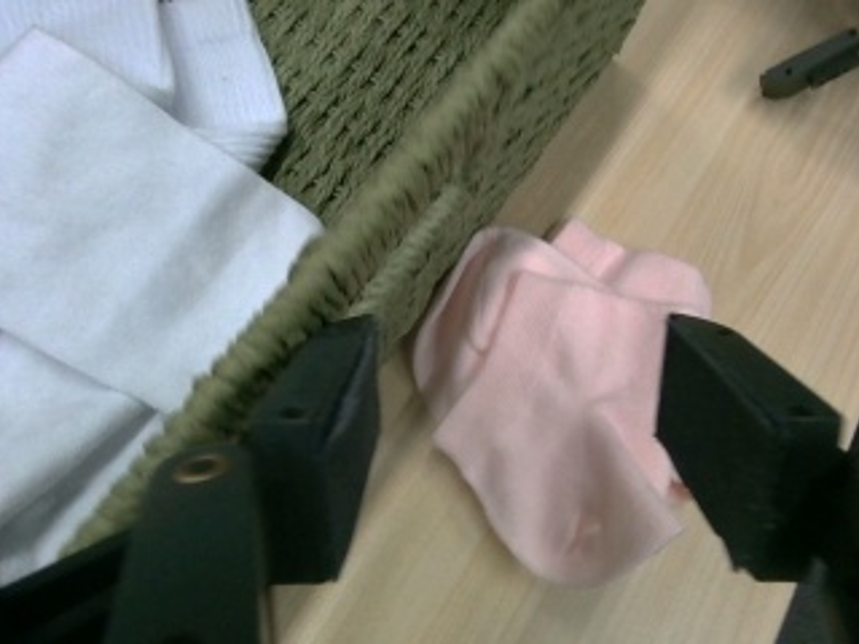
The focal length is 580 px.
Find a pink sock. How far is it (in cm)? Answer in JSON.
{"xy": [554, 403], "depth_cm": 18.5}
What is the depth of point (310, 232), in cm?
19.7
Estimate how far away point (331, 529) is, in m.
0.07
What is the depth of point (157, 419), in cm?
16.7
